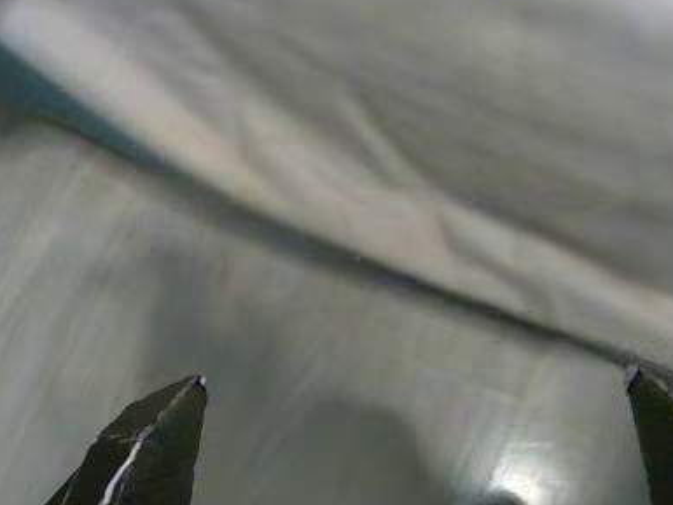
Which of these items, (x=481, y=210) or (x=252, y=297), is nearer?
(x=481, y=210)

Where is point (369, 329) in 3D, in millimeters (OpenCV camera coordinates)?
(28, 66, 604)

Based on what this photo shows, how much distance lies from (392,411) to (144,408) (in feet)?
1.670

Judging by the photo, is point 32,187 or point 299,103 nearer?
point 299,103

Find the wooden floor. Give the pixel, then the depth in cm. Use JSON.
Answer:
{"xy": [11, 303], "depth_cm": 64.8}

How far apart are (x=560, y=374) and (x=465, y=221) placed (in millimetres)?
315

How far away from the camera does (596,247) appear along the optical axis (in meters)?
0.290

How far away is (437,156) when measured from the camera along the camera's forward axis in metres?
0.286

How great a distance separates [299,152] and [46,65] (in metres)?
0.124

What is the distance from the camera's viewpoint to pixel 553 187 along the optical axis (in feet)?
0.875

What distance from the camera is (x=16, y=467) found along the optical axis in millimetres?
604

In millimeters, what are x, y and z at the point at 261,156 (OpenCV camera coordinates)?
(-36, -45, 341)

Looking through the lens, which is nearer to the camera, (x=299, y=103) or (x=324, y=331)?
(x=299, y=103)

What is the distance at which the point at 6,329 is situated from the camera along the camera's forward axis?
2.102 feet

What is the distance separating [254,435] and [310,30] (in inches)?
16.35

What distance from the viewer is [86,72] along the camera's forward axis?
1.085 ft

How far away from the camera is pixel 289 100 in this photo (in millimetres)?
300

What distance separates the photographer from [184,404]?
101mm
